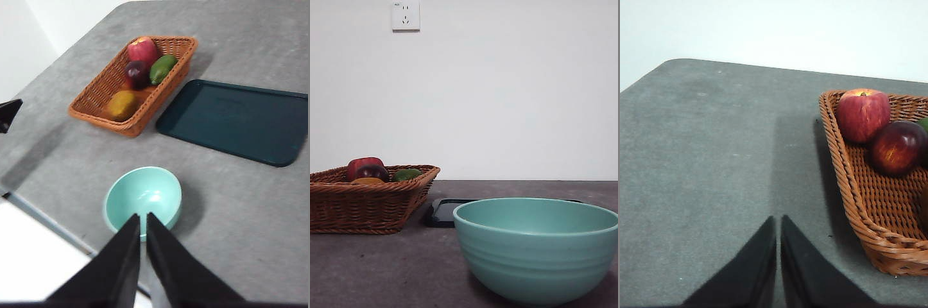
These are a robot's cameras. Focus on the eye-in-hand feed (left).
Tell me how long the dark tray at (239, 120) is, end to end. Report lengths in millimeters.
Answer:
Roughly 271mm.
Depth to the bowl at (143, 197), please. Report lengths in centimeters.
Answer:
Roughly 48.2cm.
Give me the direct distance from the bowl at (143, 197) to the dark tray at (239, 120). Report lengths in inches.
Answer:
Roughly 9.0in.
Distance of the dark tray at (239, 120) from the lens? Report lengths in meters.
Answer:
Roughly 0.534m.
